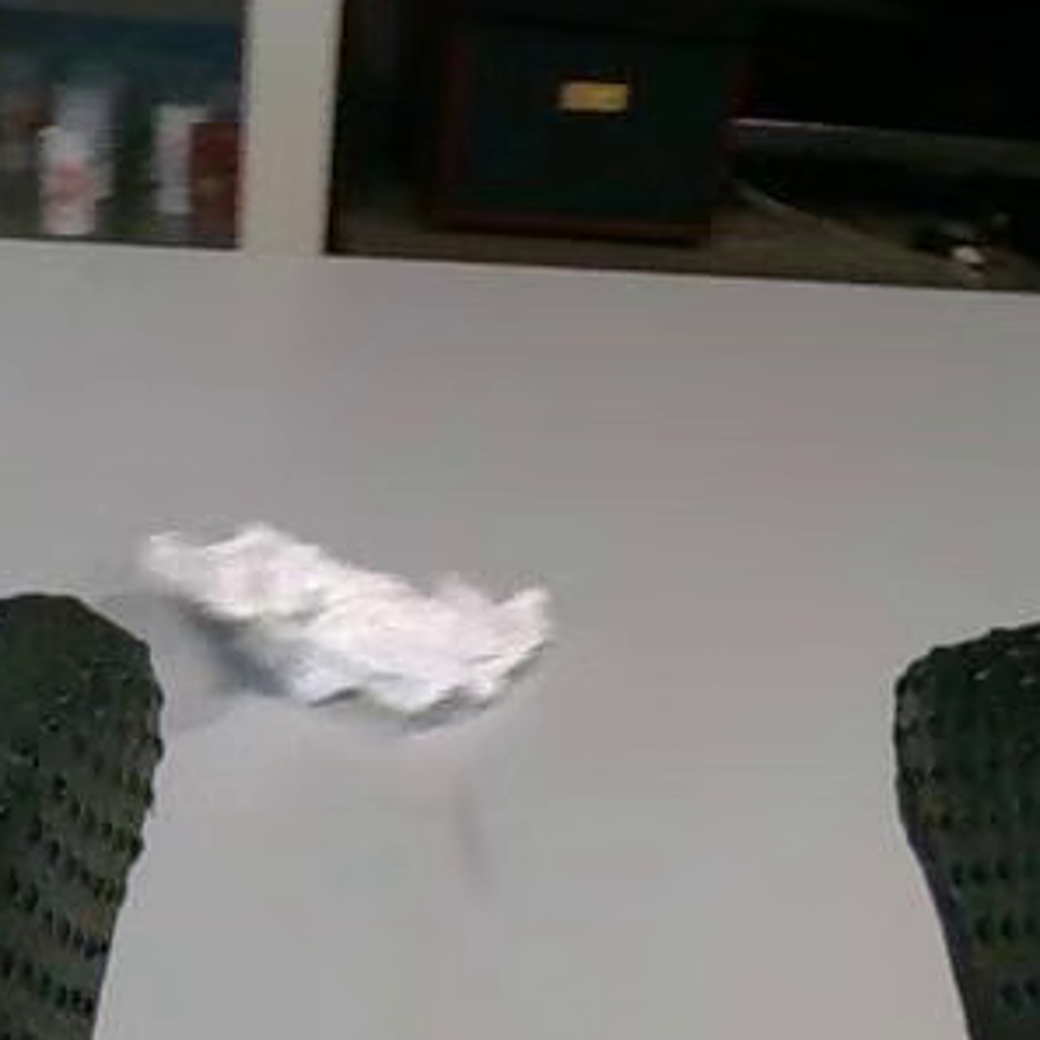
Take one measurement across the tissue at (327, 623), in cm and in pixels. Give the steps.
Physical span ≈ 9.8 cm
Endpoints: (149, 582), (521, 669)
Span in the image = √((521 − 149)² + (669 − 582)²) = 382 px
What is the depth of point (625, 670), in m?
0.35
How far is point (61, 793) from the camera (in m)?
0.08
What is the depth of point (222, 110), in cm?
107.4
